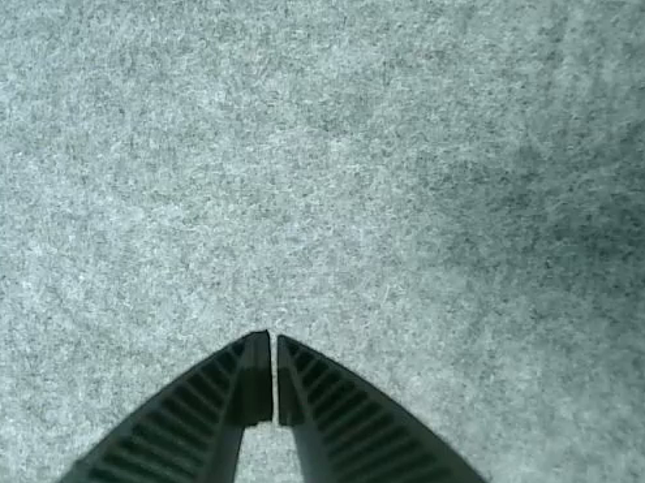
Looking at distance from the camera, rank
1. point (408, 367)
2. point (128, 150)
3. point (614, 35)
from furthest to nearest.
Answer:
point (128, 150)
point (408, 367)
point (614, 35)

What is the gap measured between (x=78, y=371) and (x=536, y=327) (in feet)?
0.572

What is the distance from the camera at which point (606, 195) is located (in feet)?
0.581

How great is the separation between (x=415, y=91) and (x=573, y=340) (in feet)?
0.300

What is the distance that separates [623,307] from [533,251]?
0.098 feet

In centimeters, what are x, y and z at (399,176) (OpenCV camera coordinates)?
(2.5, -2.1, 19.4)

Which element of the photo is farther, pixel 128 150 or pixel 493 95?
pixel 128 150

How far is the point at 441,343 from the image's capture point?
193mm

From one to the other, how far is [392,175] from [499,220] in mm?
37

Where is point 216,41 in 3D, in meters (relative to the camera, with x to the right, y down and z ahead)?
(-0.037, -0.071, 0.208)

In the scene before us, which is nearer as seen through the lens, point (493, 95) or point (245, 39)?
point (493, 95)

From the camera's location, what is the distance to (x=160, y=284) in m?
0.222

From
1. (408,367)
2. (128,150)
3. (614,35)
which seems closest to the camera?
(614,35)

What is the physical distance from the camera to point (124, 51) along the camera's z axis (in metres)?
0.219

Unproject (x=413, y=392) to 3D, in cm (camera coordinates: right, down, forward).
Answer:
(3.0, 5.0, 19.7)

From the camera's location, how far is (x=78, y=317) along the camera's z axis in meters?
0.234

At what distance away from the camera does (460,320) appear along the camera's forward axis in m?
0.191

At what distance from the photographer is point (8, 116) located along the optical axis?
0.236m

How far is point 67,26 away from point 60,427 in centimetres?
16.0

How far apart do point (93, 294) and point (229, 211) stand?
69mm

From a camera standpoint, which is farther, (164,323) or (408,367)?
(164,323)

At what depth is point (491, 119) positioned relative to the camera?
185 mm

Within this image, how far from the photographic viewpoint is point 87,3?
0.222 metres
